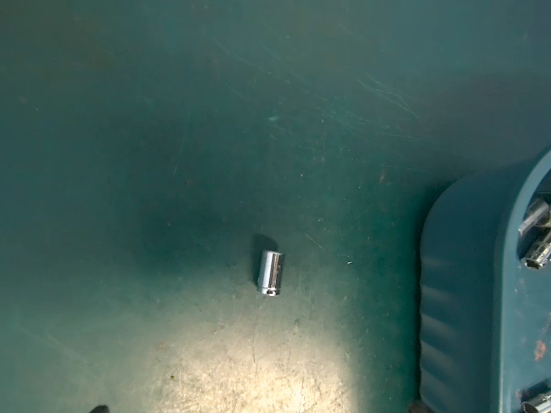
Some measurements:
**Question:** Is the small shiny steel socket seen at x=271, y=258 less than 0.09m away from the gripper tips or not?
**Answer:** Yes

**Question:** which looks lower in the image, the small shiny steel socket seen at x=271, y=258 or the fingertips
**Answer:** The fingertips

